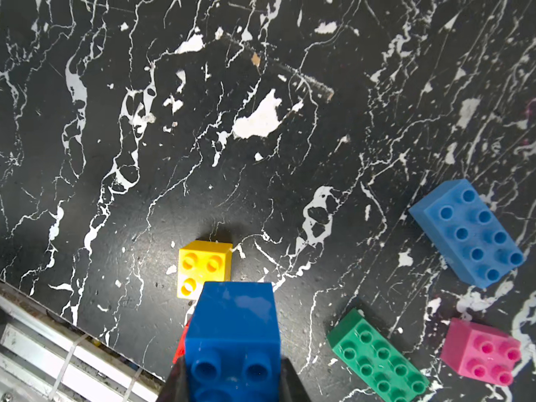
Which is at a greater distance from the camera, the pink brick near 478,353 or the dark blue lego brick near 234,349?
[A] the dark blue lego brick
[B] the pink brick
B
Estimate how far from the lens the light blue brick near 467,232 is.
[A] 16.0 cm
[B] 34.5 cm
A
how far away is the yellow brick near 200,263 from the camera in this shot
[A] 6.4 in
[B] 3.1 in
A
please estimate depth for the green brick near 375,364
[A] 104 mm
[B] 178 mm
B
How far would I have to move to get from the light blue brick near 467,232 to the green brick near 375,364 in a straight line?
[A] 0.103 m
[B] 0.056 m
A
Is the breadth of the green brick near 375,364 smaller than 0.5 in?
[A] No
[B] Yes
A
